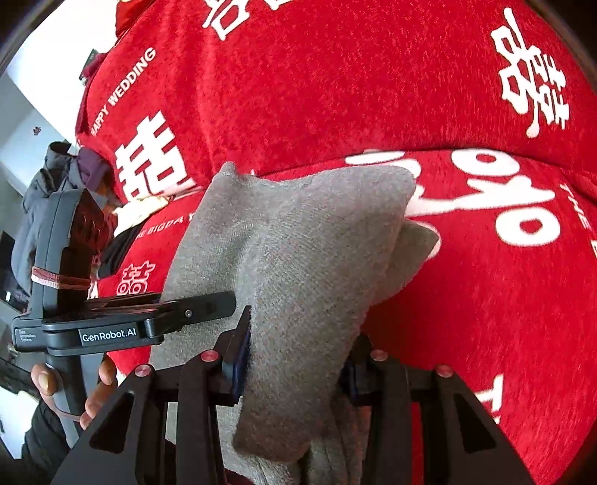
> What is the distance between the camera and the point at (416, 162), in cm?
29.9 cm.
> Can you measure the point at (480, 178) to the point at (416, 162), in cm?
10.6 cm.
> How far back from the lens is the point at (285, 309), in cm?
10.1 cm.
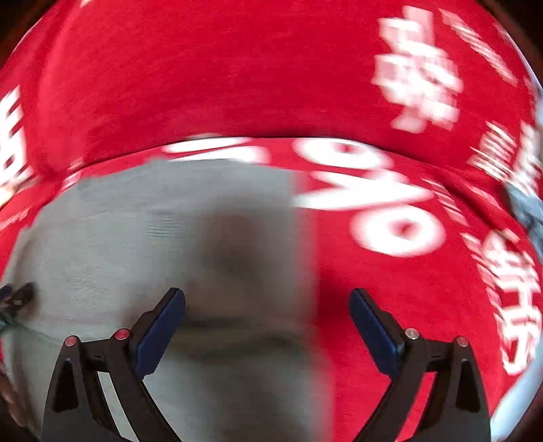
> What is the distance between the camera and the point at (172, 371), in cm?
10.5 cm.
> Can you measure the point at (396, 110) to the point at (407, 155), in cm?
10.6 cm.
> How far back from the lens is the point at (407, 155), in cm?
29.4 cm.
